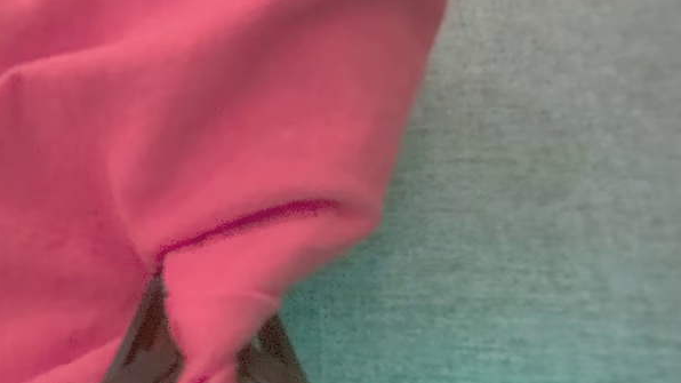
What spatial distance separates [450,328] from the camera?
0.100m

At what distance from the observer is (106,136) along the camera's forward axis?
0.082 meters

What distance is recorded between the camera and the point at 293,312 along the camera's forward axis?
0.328 ft

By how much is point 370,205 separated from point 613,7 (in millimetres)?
90

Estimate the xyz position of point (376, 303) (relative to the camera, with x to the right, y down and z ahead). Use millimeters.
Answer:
(6, 20, 101)

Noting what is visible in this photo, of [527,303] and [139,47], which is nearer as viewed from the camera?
[139,47]

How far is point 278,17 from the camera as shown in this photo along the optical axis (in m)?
0.080

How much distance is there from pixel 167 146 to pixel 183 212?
10 mm

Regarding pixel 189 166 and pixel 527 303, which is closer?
pixel 189 166

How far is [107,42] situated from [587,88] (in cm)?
9.5

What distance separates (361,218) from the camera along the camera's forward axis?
86 mm

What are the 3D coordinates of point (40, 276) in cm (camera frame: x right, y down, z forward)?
(-4.8, 1.4, 8.3)

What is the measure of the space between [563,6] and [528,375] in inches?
3.42

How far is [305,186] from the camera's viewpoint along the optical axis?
3.22 inches

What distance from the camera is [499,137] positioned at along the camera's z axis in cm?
12.2

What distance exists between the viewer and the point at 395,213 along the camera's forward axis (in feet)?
0.366

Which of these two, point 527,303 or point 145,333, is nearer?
point 145,333

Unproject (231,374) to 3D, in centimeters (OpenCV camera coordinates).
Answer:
(-1.4, 2.3, 7.0)

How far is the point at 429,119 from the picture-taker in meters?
0.124

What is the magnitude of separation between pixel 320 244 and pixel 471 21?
81 mm
